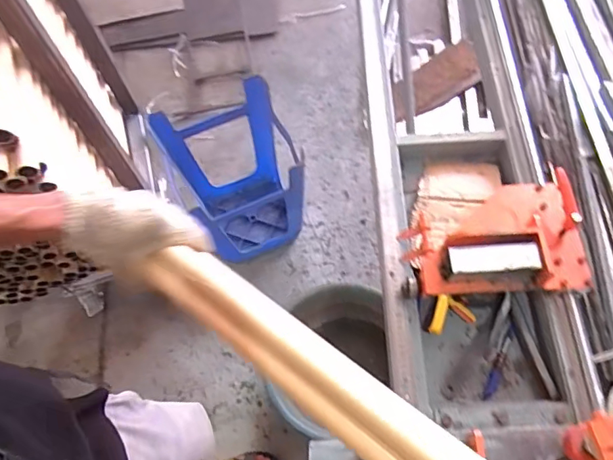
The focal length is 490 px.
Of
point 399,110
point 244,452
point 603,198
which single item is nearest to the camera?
point 244,452

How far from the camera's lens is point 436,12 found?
1.891 meters

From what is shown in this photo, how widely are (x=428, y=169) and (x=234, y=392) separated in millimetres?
817

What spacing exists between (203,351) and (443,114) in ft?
3.643

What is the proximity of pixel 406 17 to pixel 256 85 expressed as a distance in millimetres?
831

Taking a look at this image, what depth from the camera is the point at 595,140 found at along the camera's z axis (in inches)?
60.15

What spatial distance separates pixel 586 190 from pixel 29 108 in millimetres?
1423

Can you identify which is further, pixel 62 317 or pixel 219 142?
pixel 219 142

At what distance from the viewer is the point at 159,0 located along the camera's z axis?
6.200 feet

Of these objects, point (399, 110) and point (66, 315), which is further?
point (399, 110)

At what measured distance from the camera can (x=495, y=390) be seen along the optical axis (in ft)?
2.483

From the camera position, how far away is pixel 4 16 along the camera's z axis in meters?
0.690

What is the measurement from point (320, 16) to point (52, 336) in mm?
1487

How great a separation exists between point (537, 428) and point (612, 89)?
1312mm

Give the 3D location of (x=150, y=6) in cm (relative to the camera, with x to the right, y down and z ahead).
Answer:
(-58.9, -84.4, 189.1)

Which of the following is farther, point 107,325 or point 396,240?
point 107,325

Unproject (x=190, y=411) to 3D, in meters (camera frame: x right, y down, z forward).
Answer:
(-0.200, 0.314, 0.852)

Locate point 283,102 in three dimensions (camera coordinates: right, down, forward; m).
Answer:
(-0.081, -0.452, 1.762)

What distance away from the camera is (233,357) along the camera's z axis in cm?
137.5

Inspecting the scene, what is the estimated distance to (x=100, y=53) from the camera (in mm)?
1170

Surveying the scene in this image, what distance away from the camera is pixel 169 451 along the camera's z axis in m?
0.664

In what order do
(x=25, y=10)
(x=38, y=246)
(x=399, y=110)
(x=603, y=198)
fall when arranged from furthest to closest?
(x=399, y=110)
(x=603, y=198)
(x=38, y=246)
(x=25, y=10)

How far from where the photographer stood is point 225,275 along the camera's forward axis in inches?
22.08
